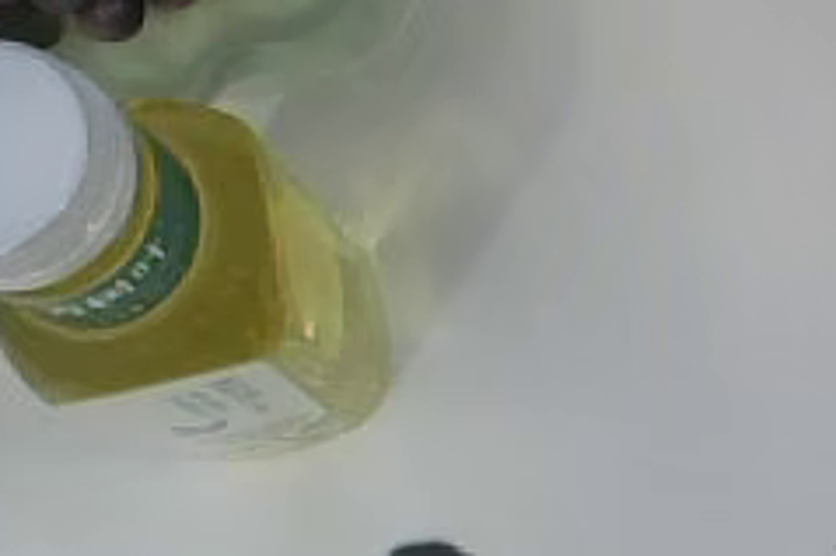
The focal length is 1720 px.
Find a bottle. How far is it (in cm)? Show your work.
Pixel: (166, 281)
Opposite edges: (78, 403), (181, 102)
Size in pixels = √((181 - 78)² + (403 - 102)²) = 318 px
Actual size ≈ 6.5 cm
Distance from the camera = focal length × actual size / size in pixels = 1720 × 6.5 / 318 = 35.2 cm
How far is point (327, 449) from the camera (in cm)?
47.4
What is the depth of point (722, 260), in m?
0.481
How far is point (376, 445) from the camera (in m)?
0.474
